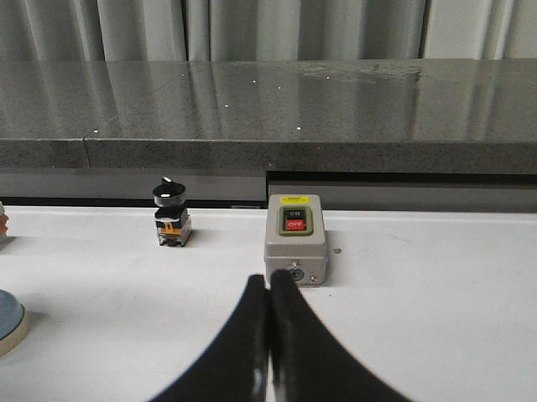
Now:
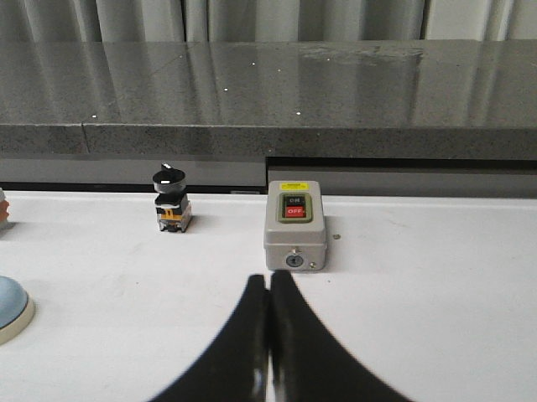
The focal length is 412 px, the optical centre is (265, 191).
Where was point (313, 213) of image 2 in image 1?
[313, 226]
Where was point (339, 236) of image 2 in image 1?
[340, 250]
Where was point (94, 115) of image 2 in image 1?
[96, 131]
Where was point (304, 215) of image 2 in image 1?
[304, 228]
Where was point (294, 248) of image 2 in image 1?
[294, 261]
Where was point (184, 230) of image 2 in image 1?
[183, 244]
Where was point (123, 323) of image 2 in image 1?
[121, 338]
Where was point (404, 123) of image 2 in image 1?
[404, 138]
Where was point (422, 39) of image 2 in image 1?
[420, 58]
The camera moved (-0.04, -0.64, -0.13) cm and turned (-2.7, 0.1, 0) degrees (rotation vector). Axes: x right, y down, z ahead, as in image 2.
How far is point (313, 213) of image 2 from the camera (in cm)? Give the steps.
Match in image 1: (313, 226)
Lens distortion: small
Corrected for the turn = (313, 226) rotated by (2.7, -0.1, 0) degrees = (312, 207)
Parallax in y = 207 − 213 = -6 px, too small to triangulate
Depth ≈ 40.3 cm
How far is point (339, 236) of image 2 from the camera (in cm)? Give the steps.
Match in image 1: (340, 250)
Lens distortion: small
Corrected for the turn = (340, 250) rotated by (2.7, -0.1, 0) degrees = (339, 230)
Parallax in y = 230 − 236 = -6 px, too small to triangulate
Depth ≈ 45.2 cm
